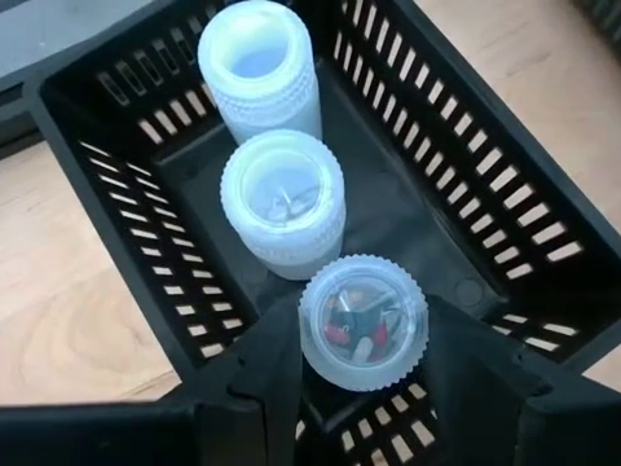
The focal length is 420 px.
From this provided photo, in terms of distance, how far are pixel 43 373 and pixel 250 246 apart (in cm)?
11.1

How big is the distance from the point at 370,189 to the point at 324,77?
0.05 meters

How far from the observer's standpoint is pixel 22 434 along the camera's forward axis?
3.6cm

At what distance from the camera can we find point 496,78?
0.17 metres

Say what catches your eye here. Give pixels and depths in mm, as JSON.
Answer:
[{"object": "small black slotted tray", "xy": [512, 246], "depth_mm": 135}, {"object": "small white round vial", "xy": [365, 321], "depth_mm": 96}]

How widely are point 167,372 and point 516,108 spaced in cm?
17.3

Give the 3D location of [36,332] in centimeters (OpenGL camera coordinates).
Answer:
(-10.5, -3.8, -16.2)

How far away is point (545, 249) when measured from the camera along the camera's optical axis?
0.12m

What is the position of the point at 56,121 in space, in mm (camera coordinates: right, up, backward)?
(-72, 32, -120)

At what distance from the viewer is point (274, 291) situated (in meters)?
0.16

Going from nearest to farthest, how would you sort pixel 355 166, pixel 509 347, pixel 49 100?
1. pixel 509 347
2. pixel 49 100
3. pixel 355 166

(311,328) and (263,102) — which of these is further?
(263,102)

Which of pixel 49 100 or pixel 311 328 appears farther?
pixel 49 100

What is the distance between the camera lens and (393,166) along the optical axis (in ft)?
0.54

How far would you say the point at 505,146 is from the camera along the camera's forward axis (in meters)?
0.12

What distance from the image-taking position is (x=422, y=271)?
0.512 ft

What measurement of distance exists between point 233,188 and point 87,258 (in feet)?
0.33

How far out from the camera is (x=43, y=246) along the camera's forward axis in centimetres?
17.0
